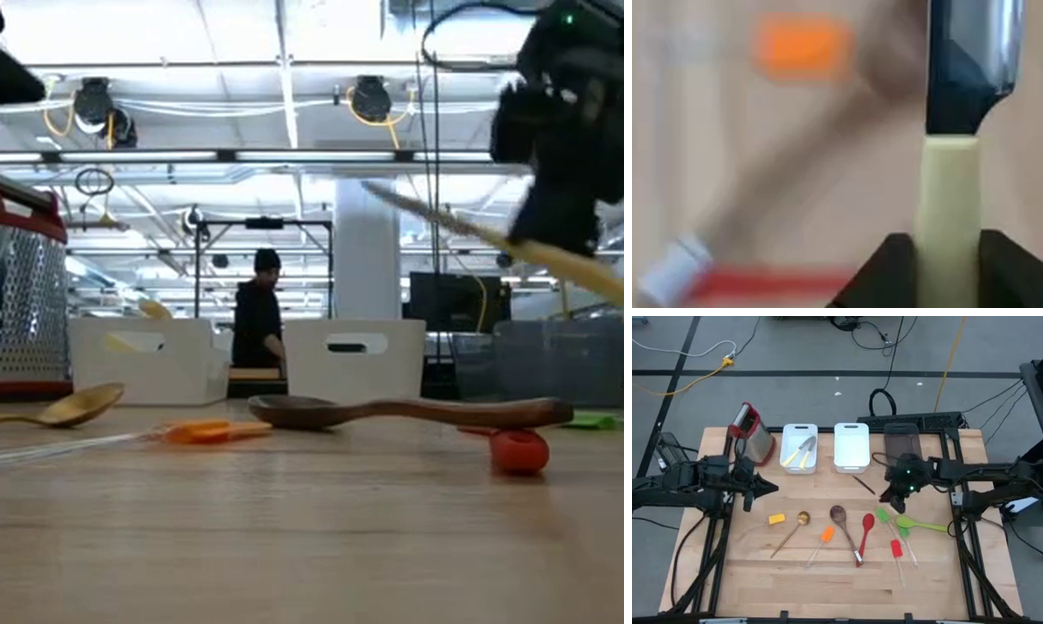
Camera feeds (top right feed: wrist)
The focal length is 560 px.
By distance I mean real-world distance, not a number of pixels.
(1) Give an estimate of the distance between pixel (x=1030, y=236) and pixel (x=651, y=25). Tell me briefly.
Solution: Somewhere around 316 mm.
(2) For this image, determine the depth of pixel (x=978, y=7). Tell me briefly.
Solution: 85 mm or so.
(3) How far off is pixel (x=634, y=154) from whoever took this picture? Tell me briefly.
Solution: It's 378 mm away.
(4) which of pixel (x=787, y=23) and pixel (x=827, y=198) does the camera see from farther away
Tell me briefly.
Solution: It would be pixel (x=787, y=23).
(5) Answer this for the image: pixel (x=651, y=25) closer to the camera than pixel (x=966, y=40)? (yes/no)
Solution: no
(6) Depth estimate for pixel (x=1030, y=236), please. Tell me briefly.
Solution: Around 219 mm.
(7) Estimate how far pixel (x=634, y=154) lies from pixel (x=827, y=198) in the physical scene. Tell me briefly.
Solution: Estimated: 162 mm.
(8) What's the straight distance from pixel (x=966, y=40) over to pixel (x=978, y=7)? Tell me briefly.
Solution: Close to 5 mm.
